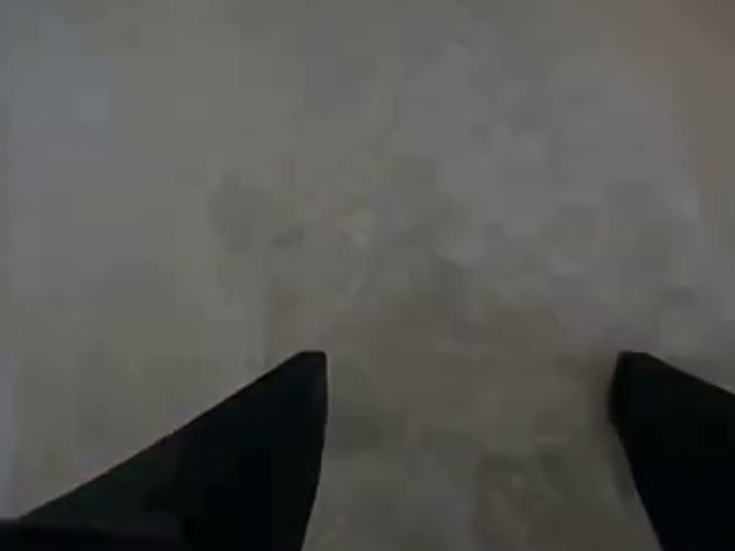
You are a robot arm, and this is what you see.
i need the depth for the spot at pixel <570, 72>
11.4 centimeters.
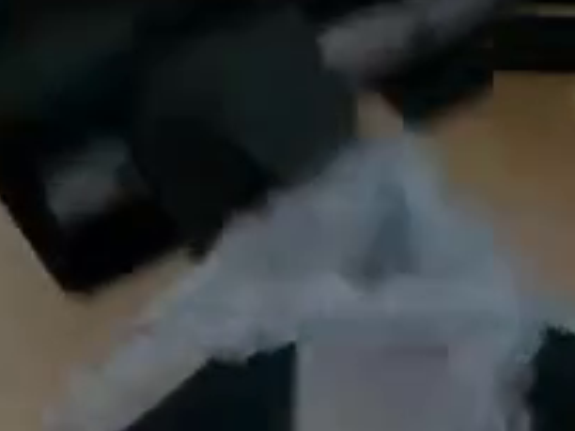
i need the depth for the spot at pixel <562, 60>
44.9 centimeters.
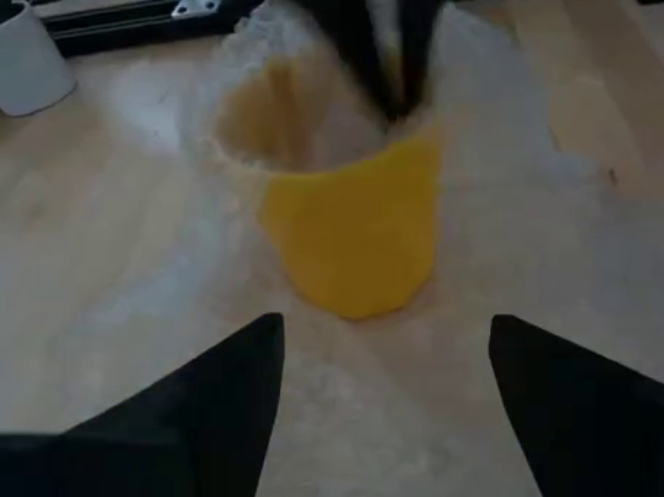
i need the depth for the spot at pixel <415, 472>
17.9 centimeters.
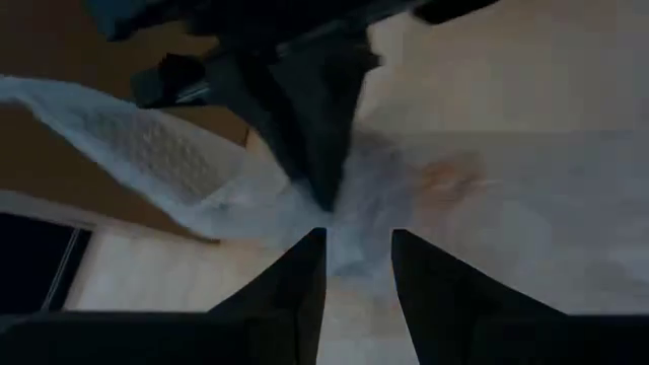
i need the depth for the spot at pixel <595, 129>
21.1 centimeters.
